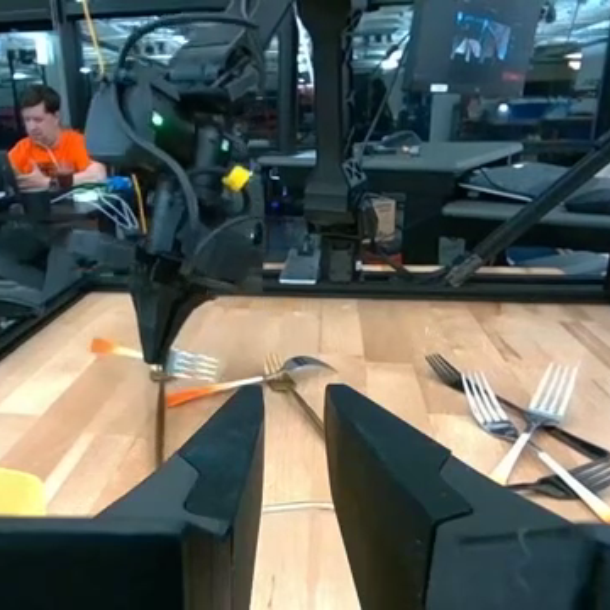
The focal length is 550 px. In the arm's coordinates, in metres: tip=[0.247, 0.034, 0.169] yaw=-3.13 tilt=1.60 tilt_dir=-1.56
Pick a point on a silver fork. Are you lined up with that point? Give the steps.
Silver fork: at (485, 407)
Spot straight below the gripper: below the picture
Error right in the picture ~ 0.193 m
Error up in the picture ~ 0.316 m
Picture right, in the arm's axes = (cos(yaw), sin(yaw)) = (cos(-3.13), sin(-3.13)) = (-1.000, -0.012)
Picture up, in the arm's axes = (-sin(yaw), cos(yaw)) = (0.012, -1.000)
Move = error right * picture right + error up * picture up = 0.193 * (-1.000, -0.012) + 0.316 * (0.012, -1.000) = (-0.189, -0.318) m
Goal = tip + move = (0.247, 0.034) + (-0.189, -0.318) = (0.058, -0.284) m
Distance to move = sqrt((-0.189)**2 + (-0.318)**2) = 0.370 m
Lined up (within 0.02 m)? 0.370 >= 0.02, so no
